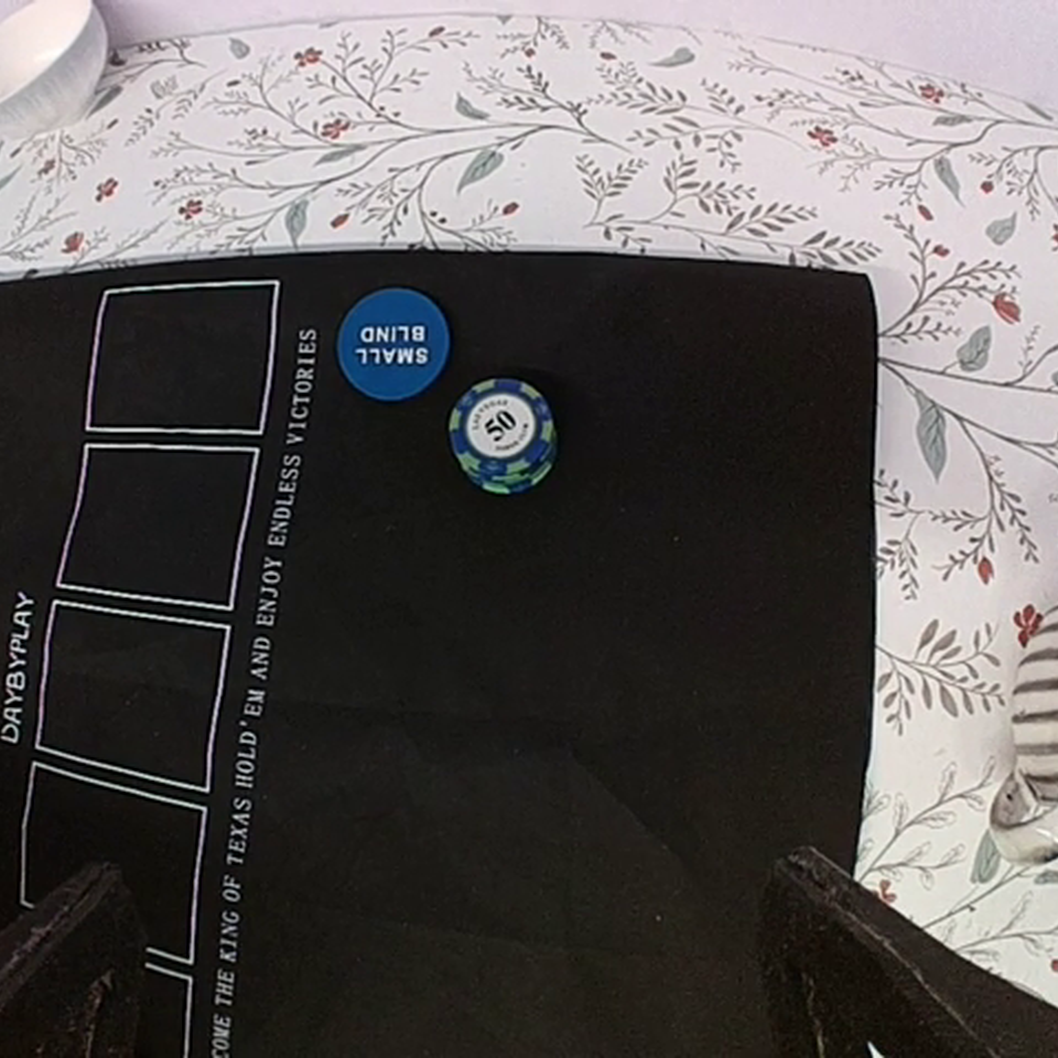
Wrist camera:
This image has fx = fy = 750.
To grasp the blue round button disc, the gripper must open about 4.8 centimetres.
